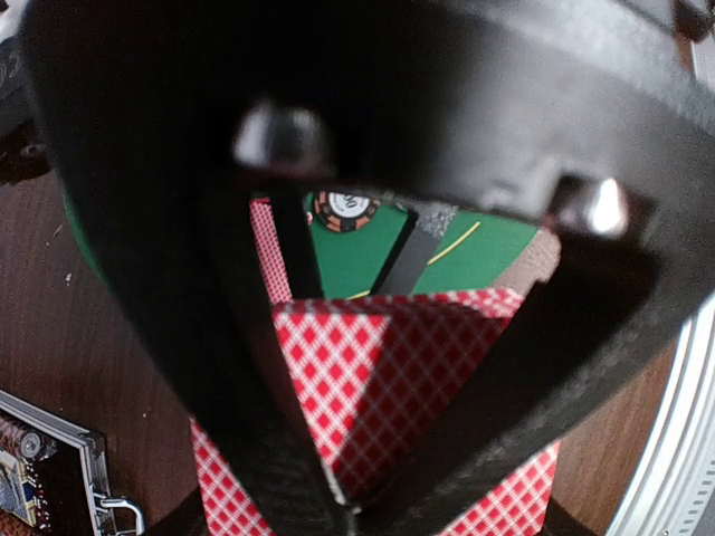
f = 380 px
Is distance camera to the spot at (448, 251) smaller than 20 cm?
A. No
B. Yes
A

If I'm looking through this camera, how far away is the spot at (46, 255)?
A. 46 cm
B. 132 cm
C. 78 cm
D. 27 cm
D

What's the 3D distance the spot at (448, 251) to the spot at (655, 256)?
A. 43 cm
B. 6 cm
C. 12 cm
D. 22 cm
D

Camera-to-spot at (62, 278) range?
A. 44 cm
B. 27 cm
B

